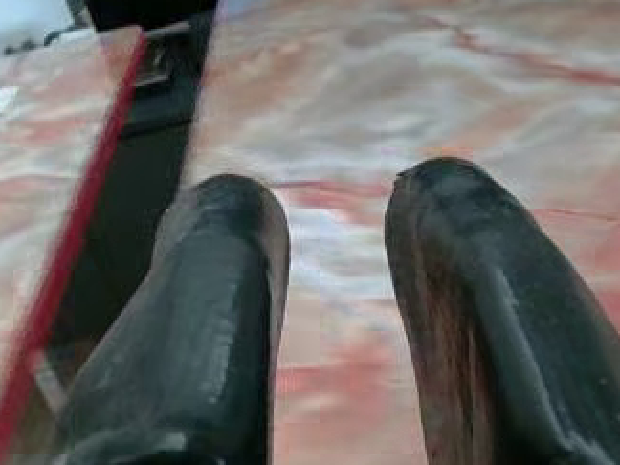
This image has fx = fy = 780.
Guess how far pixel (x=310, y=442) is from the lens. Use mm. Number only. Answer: 223
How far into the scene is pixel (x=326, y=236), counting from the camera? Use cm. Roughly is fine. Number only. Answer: 33
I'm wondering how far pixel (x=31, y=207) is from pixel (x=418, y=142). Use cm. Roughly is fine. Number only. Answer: 24
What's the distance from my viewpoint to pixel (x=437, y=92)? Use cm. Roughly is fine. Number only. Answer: 46
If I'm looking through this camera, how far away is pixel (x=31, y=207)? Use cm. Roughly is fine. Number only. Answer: 48
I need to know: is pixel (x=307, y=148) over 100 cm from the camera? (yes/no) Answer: no
